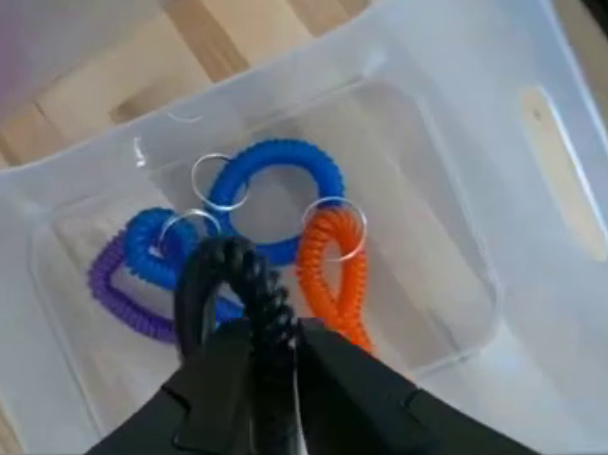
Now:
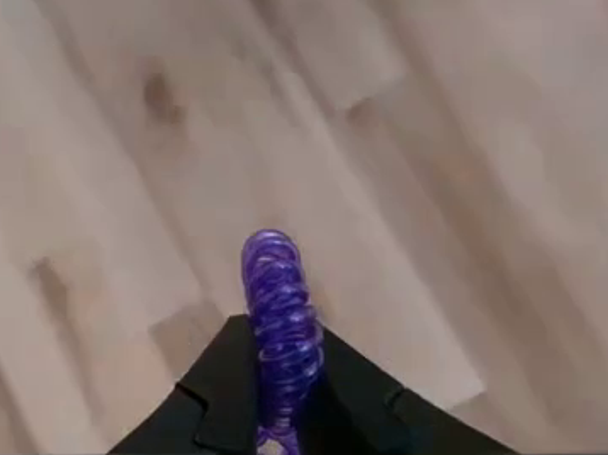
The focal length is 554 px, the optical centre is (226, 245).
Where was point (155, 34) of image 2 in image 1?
out of view
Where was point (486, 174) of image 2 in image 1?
out of view
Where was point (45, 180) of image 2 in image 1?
out of view
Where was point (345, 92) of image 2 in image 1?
out of view
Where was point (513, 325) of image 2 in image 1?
out of view
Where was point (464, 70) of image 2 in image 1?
out of view
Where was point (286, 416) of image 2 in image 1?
on the gripper
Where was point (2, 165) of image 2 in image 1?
out of view
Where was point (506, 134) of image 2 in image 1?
out of view
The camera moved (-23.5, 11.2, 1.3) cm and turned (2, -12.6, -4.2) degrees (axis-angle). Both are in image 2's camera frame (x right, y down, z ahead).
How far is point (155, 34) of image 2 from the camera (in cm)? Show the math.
Match in image 1: out of view, so can't triangulate
Estimated depth ≈ 29.3 cm
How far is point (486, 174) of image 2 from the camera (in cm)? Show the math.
Match in image 1: out of view, so can't triangulate
Estimated depth ≈ 25.0 cm
